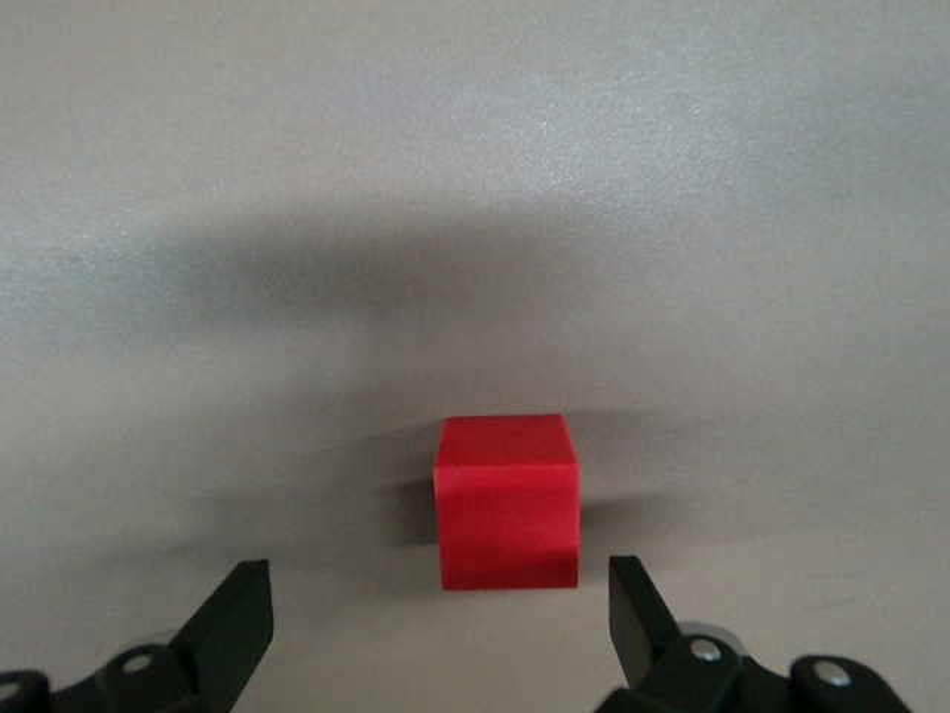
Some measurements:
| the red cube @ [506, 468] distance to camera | 14 cm |
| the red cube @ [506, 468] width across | 4 cm |
